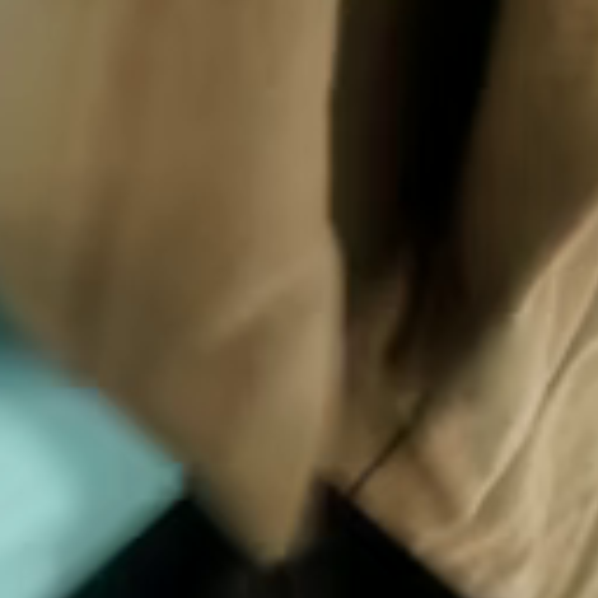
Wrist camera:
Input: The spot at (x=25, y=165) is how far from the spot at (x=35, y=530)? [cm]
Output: Around 7.3 centimetres, point to point.
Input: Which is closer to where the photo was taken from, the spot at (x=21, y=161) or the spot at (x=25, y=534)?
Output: The spot at (x=21, y=161) is in front.
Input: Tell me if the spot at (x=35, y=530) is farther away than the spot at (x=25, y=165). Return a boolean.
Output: true
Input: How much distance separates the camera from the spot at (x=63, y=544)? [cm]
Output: Looks like 19.0 centimetres.
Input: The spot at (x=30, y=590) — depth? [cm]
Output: Somewhere near 19.1 centimetres.
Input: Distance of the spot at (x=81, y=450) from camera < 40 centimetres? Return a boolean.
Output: true
